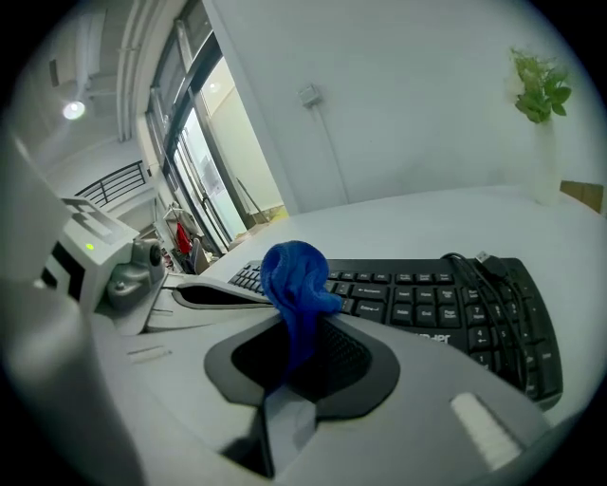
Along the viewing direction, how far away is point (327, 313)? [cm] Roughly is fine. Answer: I'd say 9 centimeters.
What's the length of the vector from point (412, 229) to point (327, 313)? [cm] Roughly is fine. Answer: 25 centimeters
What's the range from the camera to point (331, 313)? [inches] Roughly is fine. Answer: Estimated at 4 inches.
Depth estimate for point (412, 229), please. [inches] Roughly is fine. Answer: I'd estimate 10 inches.
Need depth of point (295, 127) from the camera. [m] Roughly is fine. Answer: 0.58 meters, roughly.
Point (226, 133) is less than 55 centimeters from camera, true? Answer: No.
